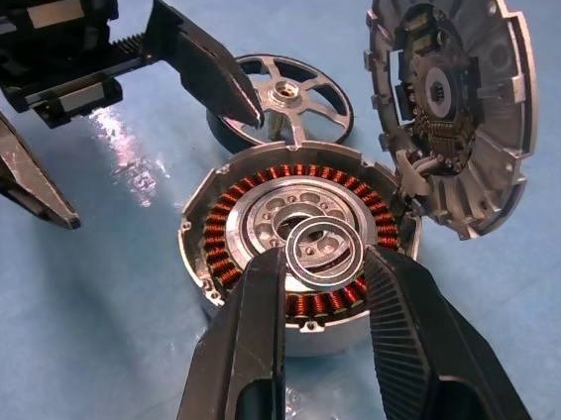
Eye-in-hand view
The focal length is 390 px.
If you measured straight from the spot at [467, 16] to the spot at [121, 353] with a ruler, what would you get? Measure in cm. Looks like 17 cm.
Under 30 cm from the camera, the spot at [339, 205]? yes
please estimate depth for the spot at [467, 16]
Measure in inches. Looks like 4 in.
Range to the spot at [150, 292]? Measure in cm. The depth is 18 cm.
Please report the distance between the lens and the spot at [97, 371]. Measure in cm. 15 cm, roughly.
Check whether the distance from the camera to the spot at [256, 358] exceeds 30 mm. yes
